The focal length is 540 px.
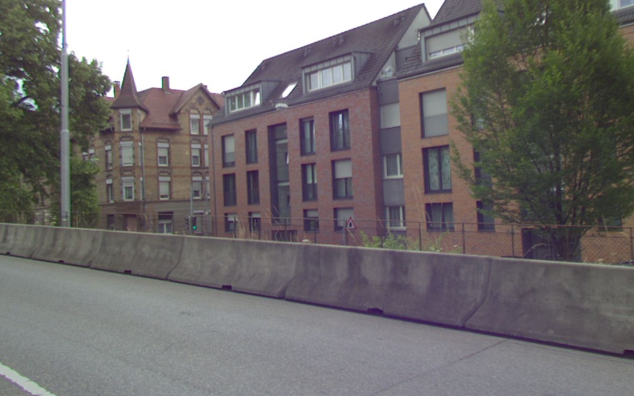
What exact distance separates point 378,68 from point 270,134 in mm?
9290

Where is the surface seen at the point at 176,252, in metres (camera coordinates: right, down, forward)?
(-2.59, 0.97, 10.17)

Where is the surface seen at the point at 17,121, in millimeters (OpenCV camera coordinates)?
(-12682, -3170, 23318)

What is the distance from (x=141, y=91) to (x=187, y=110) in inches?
243

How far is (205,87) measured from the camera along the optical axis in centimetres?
5491

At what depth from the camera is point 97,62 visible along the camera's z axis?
26.0 metres

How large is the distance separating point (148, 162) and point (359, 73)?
91.3 feet

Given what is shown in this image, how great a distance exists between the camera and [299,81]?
35.8 meters

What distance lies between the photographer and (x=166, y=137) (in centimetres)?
5277

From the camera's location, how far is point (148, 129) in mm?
51689

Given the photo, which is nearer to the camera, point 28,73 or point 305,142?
point 28,73

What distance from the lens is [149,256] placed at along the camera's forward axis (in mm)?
10663

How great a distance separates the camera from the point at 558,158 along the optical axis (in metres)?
9.72

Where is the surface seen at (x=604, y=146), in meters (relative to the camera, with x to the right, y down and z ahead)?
(4.88, -0.86, 9.03)

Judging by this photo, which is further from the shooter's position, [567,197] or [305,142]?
[305,142]

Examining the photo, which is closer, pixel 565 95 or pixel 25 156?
pixel 565 95

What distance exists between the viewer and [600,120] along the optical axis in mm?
8681

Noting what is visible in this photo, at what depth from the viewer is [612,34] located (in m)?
9.03

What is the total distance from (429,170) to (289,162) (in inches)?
402

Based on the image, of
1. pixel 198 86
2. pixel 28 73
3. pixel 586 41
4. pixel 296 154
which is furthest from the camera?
pixel 198 86

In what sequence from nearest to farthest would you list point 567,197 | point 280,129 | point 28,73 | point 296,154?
point 567,197, point 28,73, point 296,154, point 280,129

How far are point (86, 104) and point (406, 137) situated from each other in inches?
622

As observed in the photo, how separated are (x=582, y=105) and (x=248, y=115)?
29831 millimetres
